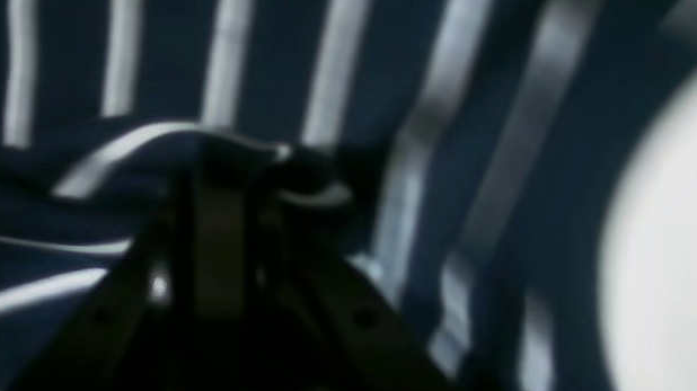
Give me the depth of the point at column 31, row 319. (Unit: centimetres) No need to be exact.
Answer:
The point at column 31, row 319 sits about 15 centimetres away.
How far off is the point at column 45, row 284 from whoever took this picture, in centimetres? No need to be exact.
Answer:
It's 15 centimetres away.
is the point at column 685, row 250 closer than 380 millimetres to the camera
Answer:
yes
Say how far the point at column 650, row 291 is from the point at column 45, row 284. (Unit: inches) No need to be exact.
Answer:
roughly 6 inches
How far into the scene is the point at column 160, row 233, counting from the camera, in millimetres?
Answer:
Estimated at 94 millimetres.
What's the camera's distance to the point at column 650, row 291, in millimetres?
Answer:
Looks like 178 millimetres.
